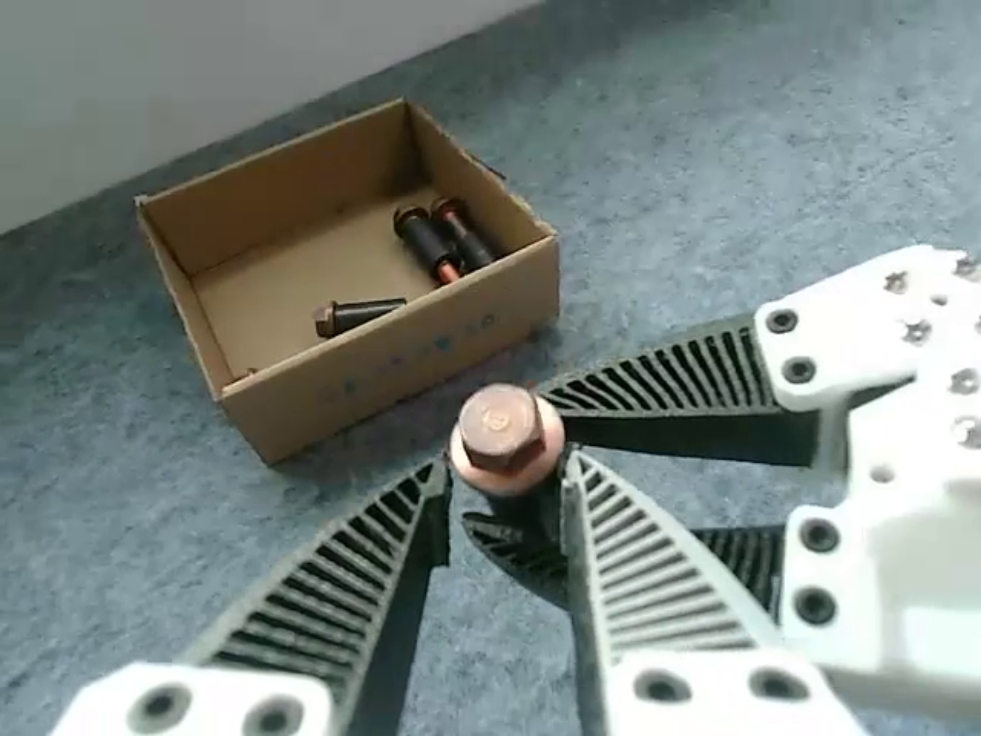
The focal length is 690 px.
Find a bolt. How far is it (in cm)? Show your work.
Location: (498, 420)
Edge pixels: (497, 385), (504, 470)
Apparent size = sqrt((504 - 497)^2 + (470 - 385)^2) = 85 px
Real size ≈ 1.5 cm
Distance = focal length * real size / apparent size = 690 * 1.5 / 85 = 12.2 cm
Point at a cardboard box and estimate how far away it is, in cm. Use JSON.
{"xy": [281, 233], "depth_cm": 39.0}
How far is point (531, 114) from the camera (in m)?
0.447
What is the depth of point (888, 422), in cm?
10.1
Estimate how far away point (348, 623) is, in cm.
8.9
